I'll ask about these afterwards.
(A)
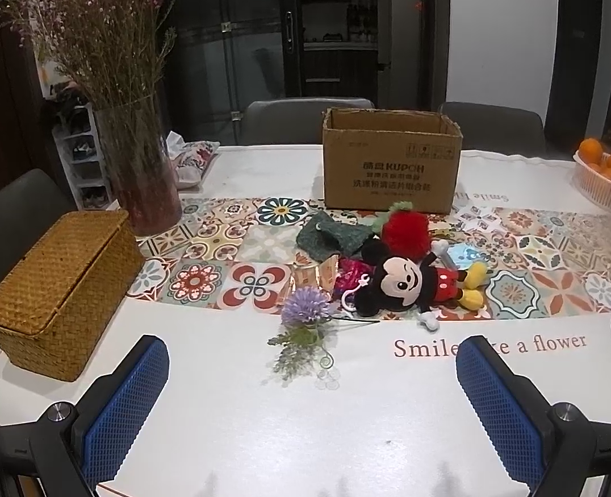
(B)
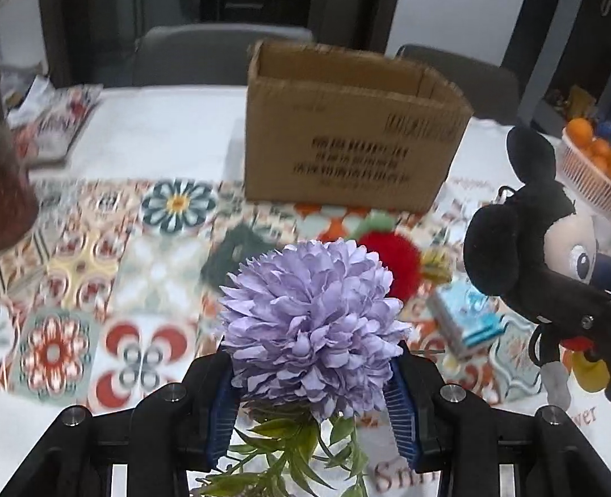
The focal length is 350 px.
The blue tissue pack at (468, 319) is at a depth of 11.8 inches.
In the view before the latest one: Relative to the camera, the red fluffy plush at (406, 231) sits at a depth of 19.1 inches.
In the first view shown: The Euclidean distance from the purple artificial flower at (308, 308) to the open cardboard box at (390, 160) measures 12.3 inches.
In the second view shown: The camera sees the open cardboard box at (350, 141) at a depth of 13.6 inches.
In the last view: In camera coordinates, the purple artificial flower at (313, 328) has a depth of 3.5 inches.
